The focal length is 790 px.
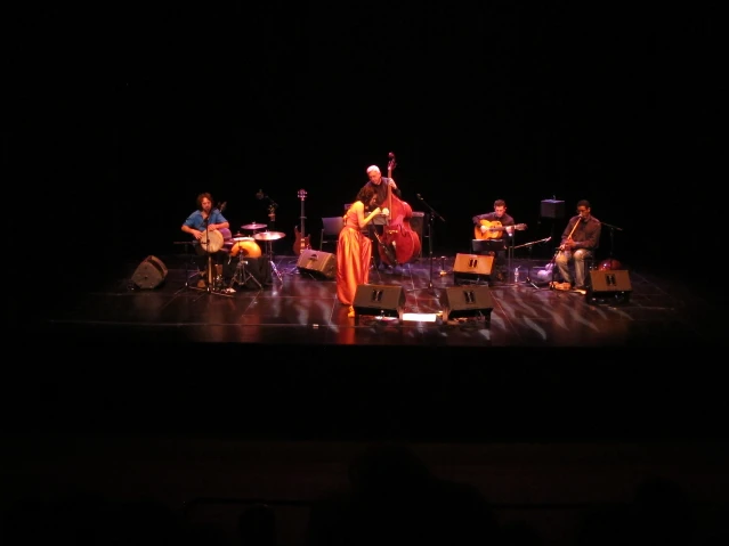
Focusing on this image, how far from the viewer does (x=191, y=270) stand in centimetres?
1015

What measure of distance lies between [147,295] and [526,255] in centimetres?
526

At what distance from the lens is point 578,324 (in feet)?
24.1

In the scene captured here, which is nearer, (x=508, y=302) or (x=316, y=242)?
(x=508, y=302)

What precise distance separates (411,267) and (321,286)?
1.62m

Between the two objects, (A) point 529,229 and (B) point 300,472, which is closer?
(B) point 300,472

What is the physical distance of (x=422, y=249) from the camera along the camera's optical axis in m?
11.4

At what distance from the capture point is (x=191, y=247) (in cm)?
1153

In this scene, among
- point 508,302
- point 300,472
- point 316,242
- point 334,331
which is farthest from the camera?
point 316,242

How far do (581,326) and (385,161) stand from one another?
179 inches

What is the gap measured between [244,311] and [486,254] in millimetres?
3082

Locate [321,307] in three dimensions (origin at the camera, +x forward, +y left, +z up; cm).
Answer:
(807, 44, -35)

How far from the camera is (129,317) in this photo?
302 inches

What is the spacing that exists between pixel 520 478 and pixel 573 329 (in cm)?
234

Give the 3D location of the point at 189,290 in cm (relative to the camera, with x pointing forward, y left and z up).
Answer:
(893, 195, -19)

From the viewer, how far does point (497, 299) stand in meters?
8.52

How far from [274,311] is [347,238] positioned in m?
1.02

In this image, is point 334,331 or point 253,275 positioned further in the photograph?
point 253,275

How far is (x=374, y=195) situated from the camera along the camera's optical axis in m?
7.99

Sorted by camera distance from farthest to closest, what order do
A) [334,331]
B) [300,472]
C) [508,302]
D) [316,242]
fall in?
[316,242] > [508,302] > [334,331] > [300,472]

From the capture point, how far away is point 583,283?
8.94m

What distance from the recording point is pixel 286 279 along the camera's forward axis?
9.57 metres

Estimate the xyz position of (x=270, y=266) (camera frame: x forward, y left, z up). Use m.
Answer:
(9.27, 1.09, 0.08)
